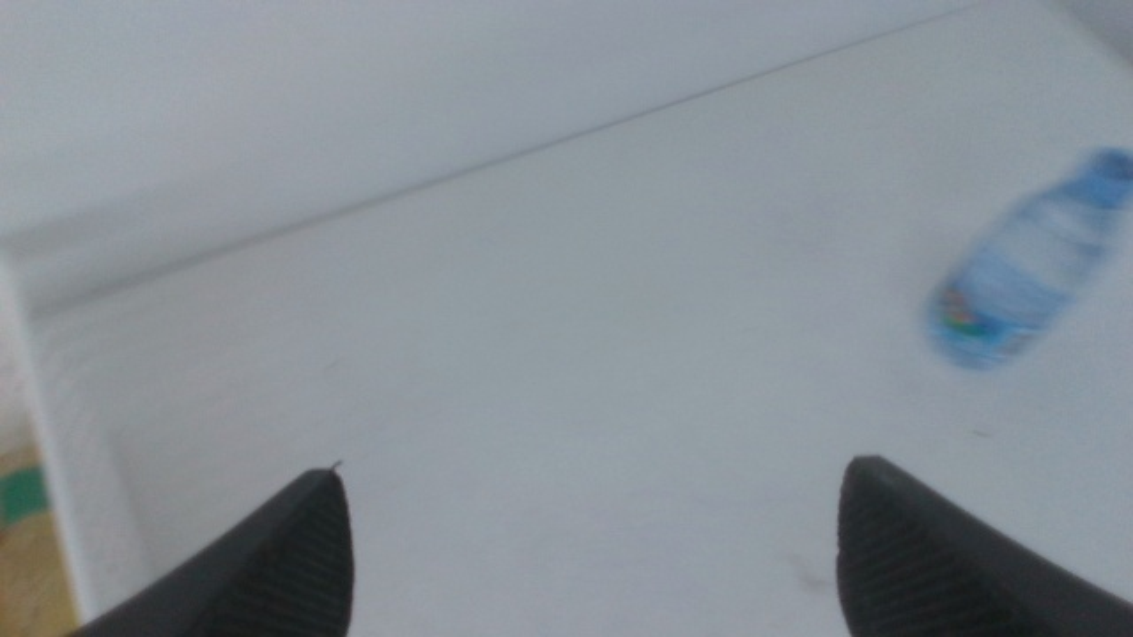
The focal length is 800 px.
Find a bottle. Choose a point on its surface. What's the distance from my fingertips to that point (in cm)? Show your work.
Where the fingertips would meet: at (593, 526), depth ≈ 11.9 cm
Bottle: at (1025, 257), depth ≈ 43.5 cm
Forward = object depth - fingertip depth = 43.5 - 11.9 = 31.6 cm
Right of the fingertips ≈ 24.4 cm
Down from the fingertips ≈ -6.4 cm
Total distance = √(forward² + right² + down²) = √(31.6² + 24.4² + (-6.4)²) = 40.4 cm
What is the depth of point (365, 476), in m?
0.479
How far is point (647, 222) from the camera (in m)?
0.594
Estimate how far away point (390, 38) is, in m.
0.486
